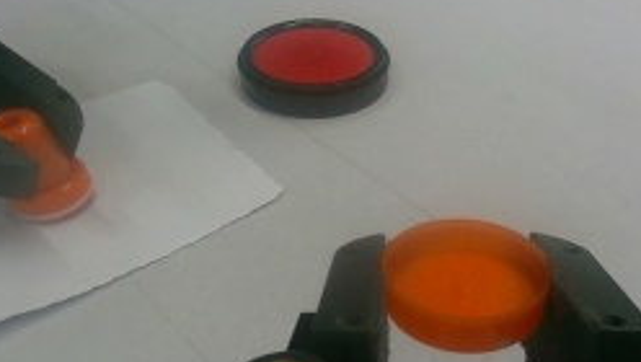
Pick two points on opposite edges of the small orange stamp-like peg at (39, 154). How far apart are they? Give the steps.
Physical size ≈ 3.7 cm
Edges: (25, 109), (61, 219)
Size in pixels = √((61 − 25)² + (219 − 109)²) = 116 px
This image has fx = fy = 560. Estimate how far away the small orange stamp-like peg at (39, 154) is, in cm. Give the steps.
Depth = focal length × physical size ÷ size in pixels = 560 × 3.7 ÷ 116 = 17.9 cm
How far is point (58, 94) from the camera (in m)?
0.185
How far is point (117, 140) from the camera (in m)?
0.224
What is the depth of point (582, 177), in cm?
22.5
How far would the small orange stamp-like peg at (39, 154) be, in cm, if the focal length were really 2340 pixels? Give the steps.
Depth = focal length × physical size ÷ size in pixels = 2340 × 3.7 ÷ 116 = 74.6 cm
